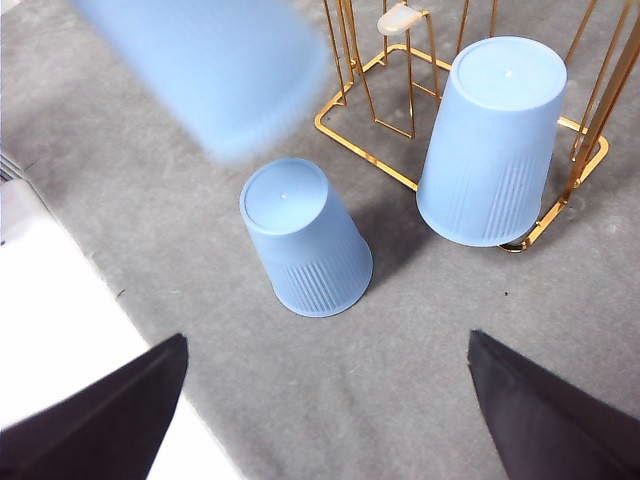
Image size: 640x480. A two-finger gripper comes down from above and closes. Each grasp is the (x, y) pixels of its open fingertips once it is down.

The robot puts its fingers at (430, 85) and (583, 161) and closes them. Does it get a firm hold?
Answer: Yes

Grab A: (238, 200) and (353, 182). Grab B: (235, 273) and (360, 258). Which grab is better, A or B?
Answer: A

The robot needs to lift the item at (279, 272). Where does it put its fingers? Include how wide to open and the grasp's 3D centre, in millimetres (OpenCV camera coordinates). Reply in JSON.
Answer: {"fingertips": [[243, 259], [358, 202]], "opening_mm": 82, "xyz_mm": [-17, -5, 290]}

